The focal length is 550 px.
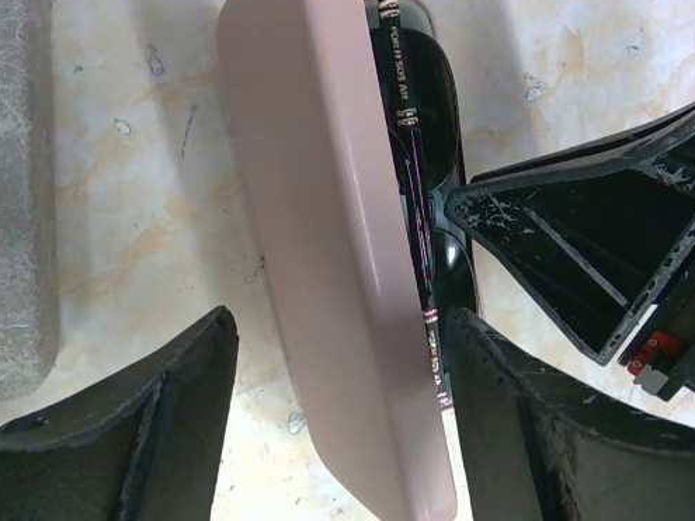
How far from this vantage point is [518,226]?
0.184 meters

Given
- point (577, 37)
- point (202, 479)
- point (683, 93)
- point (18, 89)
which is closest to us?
point (202, 479)

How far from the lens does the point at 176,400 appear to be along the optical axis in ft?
0.319

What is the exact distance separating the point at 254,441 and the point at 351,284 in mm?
110

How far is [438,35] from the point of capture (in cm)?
21.9

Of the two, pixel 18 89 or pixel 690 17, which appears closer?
pixel 18 89

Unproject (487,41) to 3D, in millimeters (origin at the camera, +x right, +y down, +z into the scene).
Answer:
(58, -91, 226)

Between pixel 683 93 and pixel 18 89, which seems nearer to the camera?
pixel 18 89

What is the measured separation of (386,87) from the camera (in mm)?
183

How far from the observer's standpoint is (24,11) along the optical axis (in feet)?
0.477

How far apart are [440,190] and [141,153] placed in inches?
4.17

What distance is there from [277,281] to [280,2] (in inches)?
3.81

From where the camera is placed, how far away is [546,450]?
0.254 ft

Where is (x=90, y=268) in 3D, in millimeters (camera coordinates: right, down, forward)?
(-90, 3, 190)

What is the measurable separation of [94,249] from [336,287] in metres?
0.096

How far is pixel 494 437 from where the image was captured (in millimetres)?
103

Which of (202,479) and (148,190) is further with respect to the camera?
(148,190)

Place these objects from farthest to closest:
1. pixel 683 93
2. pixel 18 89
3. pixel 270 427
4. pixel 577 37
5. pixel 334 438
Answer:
pixel 683 93 → pixel 577 37 → pixel 270 427 → pixel 334 438 → pixel 18 89

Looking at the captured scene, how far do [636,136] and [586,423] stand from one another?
0.125m

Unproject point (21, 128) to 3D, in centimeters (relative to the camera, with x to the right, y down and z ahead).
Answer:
(-9.0, -3.6, 14.8)

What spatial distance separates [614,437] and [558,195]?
116 millimetres

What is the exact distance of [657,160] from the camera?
13.8 centimetres

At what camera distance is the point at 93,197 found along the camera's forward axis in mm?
187
